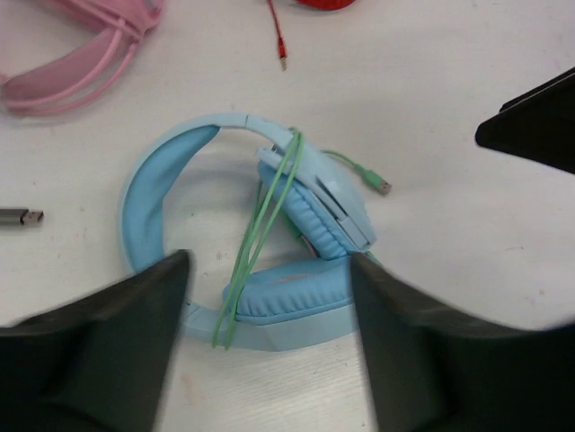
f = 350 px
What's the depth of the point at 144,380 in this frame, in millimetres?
105 mm
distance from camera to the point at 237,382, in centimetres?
29.4 cm
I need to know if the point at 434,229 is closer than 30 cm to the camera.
no
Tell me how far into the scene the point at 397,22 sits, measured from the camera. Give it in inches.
16.5 in
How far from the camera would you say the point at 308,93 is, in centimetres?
37.4 cm
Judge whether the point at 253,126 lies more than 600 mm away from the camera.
no
